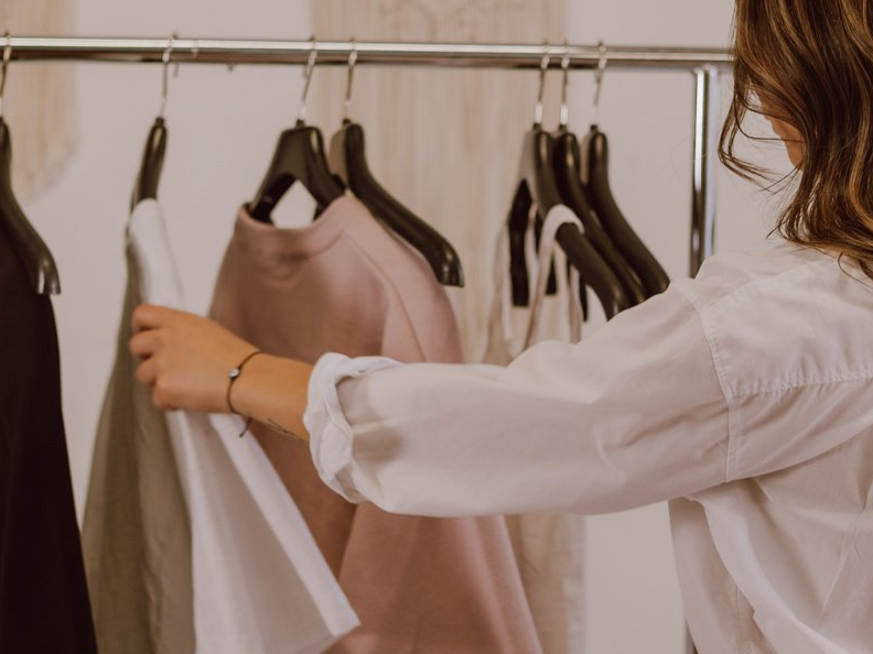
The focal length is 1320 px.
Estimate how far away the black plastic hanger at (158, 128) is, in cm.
124.1
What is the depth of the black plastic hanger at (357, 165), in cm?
125.4
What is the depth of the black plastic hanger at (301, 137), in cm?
126.4
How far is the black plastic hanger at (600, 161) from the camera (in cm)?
129.4
